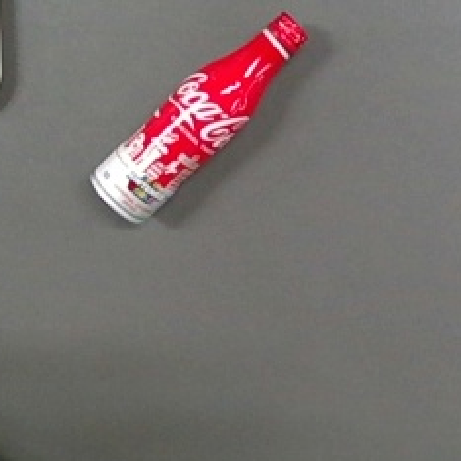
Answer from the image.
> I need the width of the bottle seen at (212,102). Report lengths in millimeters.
51 mm
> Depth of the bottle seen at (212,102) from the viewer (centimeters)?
53.4 cm
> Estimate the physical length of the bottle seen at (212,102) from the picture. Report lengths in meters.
0.189 m
